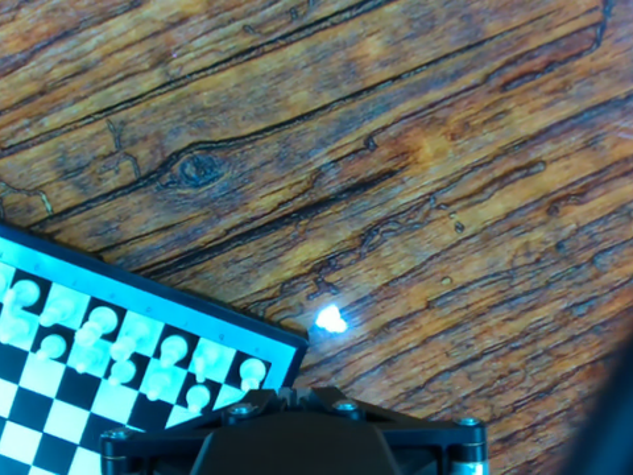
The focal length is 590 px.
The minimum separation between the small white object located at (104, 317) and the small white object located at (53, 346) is 2.1 cm.
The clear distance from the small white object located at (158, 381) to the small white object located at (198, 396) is 1.1 cm.
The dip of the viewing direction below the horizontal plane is 81°.
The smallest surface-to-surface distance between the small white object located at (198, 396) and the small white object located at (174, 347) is 2.0 cm.
